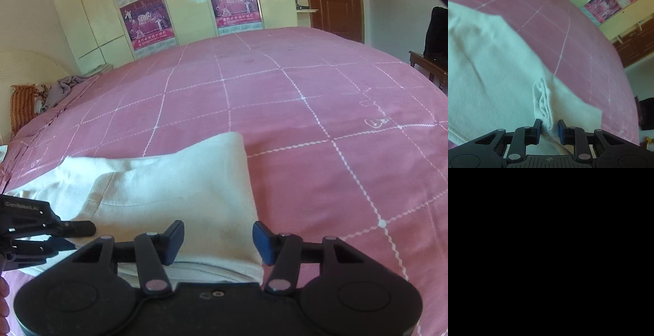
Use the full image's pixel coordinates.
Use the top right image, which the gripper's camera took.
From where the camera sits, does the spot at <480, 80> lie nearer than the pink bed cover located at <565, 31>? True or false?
True
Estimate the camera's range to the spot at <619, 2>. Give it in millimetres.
1194 millimetres
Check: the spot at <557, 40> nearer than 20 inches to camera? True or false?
True
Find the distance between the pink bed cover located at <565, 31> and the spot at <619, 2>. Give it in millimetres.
1520 millimetres
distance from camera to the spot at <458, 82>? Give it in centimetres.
13.9 centimetres
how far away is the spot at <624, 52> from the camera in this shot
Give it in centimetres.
222.1 centimetres
